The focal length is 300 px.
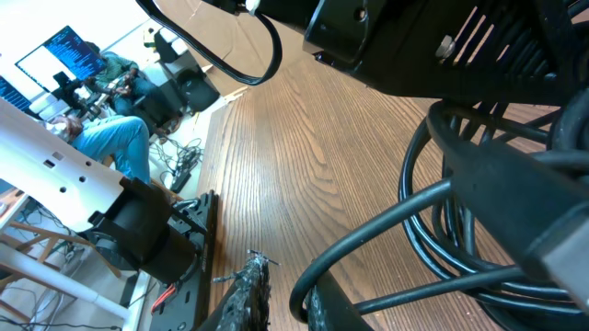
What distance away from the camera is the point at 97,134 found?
1.51 metres

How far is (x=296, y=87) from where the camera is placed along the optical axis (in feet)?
2.30

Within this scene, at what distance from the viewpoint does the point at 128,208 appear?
0.32 metres

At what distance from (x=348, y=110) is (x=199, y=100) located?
9.820 ft

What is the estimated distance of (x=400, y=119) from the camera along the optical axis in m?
0.45

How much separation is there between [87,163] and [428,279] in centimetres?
35.2

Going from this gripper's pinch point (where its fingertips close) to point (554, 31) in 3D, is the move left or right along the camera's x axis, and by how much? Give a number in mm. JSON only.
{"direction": "right", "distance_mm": 86}

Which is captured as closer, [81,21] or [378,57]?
[378,57]

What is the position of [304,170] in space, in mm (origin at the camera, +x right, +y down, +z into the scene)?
(19, 10, 471)

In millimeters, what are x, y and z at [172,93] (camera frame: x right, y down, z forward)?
(-1312, -775, 3266)

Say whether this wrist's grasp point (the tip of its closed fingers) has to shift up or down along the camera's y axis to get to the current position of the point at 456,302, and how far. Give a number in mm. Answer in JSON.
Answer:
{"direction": "down", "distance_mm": 83}

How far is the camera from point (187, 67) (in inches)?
125.56

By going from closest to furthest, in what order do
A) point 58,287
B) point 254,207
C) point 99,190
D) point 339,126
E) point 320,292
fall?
point 320,292
point 99,190
point 254,207
point 339,126
point 58,287

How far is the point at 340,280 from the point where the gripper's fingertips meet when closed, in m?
0.24

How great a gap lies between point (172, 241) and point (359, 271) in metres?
0.23

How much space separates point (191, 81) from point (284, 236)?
316.6cm

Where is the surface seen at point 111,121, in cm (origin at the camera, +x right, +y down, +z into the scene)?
(-96.4, -22.5, 158.6)

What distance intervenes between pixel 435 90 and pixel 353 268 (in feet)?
0.85

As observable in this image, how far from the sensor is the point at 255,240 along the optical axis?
1.363 ft

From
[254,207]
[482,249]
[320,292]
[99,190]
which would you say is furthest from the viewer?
[254,207]

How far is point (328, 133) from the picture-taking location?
51.1 cm

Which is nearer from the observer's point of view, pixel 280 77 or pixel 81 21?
pixel 280 77

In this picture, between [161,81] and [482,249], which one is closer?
[482,249]

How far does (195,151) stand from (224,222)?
2183 mm

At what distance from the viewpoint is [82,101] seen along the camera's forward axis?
1.93m

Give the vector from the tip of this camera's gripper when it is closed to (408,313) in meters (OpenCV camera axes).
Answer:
(0.103, 0.097, 0.168)

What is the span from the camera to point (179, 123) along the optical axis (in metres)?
3.32
